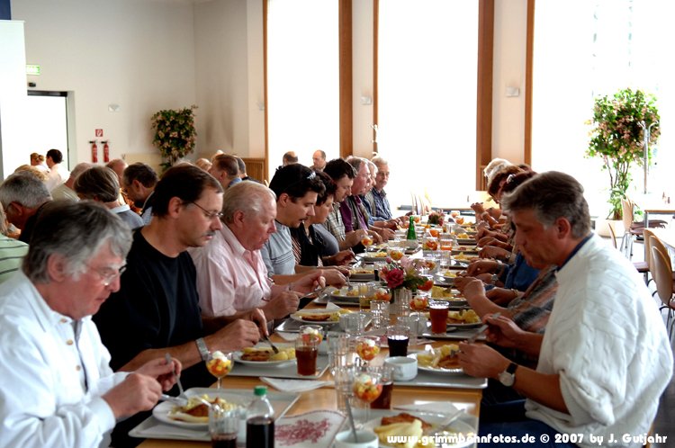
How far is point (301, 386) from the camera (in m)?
2.289
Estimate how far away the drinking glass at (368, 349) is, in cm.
236.3
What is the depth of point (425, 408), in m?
2.066
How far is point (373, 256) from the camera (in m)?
5.188
